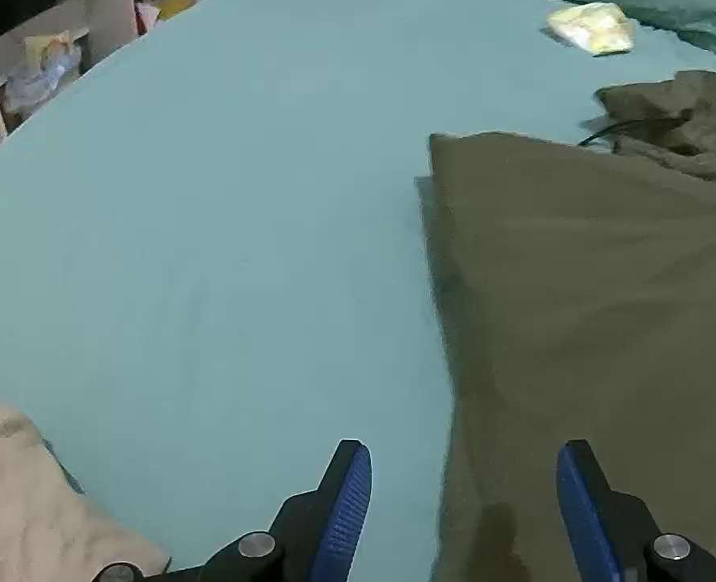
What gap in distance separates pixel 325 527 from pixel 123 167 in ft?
1.103

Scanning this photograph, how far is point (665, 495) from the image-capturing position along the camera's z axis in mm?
151

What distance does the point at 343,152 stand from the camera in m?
0.339

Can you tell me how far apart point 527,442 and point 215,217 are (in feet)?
0.720

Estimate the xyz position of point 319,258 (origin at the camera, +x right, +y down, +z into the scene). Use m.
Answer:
(-0.021, -0.018, 0.269)

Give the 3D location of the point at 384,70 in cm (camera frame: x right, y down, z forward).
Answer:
(1.7, -21.1, 44.3)

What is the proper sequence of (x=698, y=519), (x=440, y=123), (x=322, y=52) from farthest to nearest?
(x=322, y=52) > (x=440, y=123) > (x=698, y=519)

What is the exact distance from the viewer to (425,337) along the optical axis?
0.233 m

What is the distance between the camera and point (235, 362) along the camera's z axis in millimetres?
225

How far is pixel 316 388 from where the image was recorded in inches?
8.48

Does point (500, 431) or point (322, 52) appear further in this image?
point (322, 52)

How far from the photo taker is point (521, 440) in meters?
0.170

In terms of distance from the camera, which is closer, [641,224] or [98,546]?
[98,546]

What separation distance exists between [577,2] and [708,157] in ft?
2.039

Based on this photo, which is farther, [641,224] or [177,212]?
[177,212]

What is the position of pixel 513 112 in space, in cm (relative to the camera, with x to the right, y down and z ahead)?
(12.7, -15.5, 39.0)

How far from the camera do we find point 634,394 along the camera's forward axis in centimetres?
17.5

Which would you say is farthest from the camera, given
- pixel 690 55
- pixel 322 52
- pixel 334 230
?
pixel 690 55

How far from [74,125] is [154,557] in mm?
394

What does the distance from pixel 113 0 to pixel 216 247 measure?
4.561 feet

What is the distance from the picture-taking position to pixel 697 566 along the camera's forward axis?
0.055 m

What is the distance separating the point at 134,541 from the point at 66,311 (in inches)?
5.63

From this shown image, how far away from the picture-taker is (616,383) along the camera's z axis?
17.8cm
